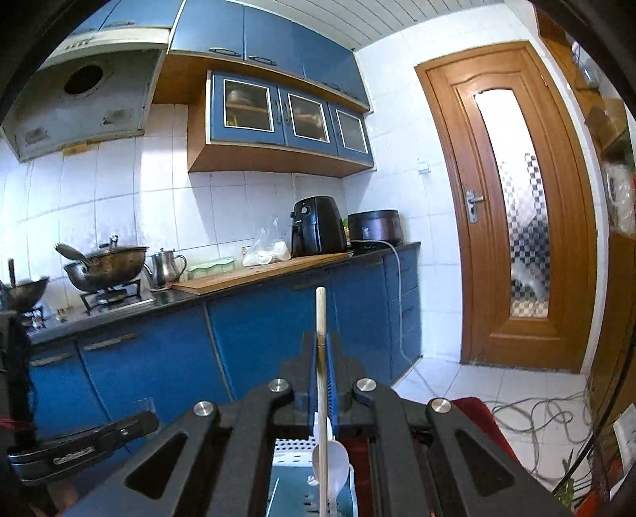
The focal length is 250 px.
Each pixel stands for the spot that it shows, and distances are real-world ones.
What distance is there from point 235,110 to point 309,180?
2.446ft

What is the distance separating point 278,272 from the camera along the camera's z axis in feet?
2.36

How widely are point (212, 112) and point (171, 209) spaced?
47.2 centimetres

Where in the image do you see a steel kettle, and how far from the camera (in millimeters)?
[167, 265], 839 millimeters

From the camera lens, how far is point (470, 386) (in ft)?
3.47

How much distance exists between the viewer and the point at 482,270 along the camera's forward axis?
3.719 ft

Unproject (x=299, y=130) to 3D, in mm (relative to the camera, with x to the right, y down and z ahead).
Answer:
(-95, -718, 1046)

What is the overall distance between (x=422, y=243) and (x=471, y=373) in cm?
85.4

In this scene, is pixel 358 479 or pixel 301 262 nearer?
pixel 358 479

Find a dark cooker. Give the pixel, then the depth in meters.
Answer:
[375,230], 1.299 meters

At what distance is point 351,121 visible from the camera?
1.33m

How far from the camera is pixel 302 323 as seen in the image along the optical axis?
81.2 centimetres

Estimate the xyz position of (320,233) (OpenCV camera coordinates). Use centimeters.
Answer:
(0.6, -19.3, 110.3)

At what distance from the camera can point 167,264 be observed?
839mm

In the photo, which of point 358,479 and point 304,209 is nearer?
point 358,479

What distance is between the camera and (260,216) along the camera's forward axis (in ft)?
4.14

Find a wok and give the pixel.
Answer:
(105,271)

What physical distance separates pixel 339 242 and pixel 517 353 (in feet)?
4.03

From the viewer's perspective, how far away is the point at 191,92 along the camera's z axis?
0.82 m

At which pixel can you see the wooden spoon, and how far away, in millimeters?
[320, 330], 124 millimeters

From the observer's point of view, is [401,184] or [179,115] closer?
[179,115]
